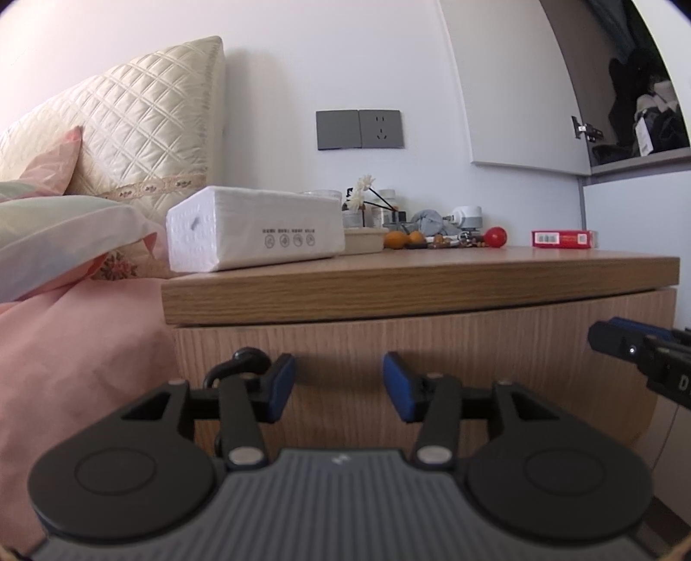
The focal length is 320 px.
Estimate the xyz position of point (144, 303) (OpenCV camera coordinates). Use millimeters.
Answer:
(-210, 18, 290)

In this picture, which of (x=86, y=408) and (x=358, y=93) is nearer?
(x=86, y=408)

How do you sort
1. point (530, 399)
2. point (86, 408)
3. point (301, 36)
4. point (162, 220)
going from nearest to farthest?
point (530, 399) → point (86, 408) → point (162, 220) → point (301, 36)

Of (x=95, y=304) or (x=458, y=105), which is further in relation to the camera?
(x=458, y=105)

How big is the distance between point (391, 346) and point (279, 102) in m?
0.58

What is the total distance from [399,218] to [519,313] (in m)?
0.38

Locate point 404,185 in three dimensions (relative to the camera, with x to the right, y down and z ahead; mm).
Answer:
(119, -196, 592)

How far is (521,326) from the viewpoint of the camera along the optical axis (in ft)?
0.55

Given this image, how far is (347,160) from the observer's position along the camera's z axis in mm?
581

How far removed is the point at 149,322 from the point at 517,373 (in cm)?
31.1

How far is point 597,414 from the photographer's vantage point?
0.18 m

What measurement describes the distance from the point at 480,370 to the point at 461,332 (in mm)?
28

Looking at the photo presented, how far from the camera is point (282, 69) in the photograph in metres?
0.55

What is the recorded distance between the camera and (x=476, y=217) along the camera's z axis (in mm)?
540

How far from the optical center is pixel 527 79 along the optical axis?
1.759 ft

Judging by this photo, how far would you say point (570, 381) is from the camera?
6.80 inches

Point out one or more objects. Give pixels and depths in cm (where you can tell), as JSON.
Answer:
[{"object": "quilted headboard", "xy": [142, 130], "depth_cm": 42.0}, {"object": "wardrobe", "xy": [638, 86]}]

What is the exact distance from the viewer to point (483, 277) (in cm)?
15.6
